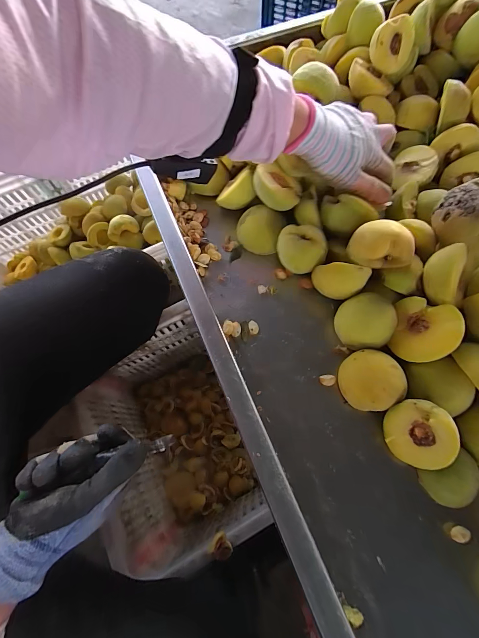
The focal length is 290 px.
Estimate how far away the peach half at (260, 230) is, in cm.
38.6
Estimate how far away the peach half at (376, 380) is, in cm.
30.3
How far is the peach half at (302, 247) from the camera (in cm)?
34.7
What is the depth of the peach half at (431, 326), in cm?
31.3
